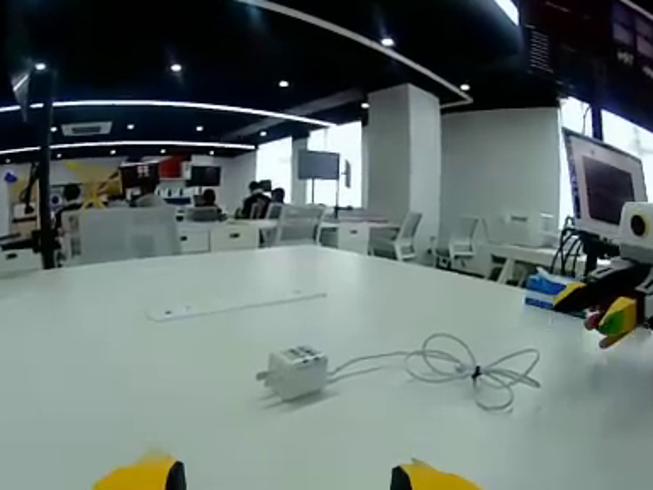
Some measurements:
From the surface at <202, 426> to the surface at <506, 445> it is 22.8 cm.
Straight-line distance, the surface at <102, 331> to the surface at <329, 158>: 420.3 cm.
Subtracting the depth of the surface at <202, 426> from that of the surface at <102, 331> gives 16.2 cm.
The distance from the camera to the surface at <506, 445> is 21.1 cm.
